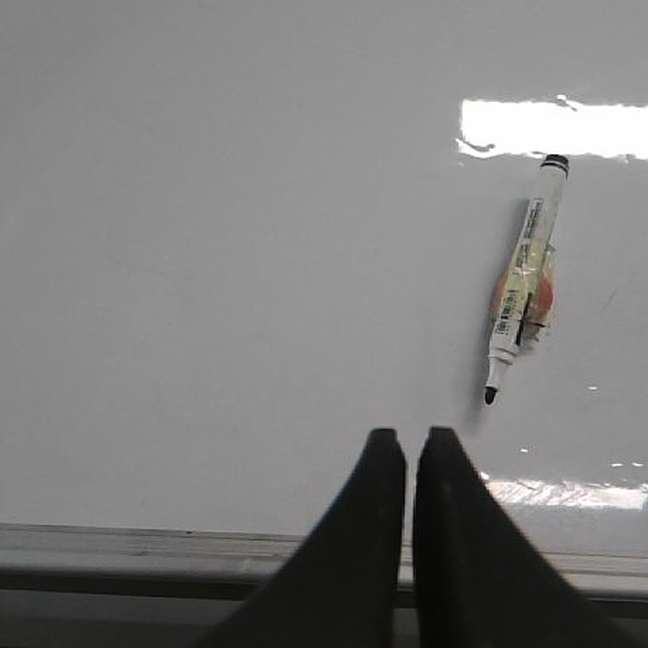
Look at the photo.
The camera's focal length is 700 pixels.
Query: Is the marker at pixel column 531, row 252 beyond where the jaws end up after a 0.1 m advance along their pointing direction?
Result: yes
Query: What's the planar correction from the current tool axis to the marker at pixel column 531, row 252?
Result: right 0.063 m, down 0.038 m
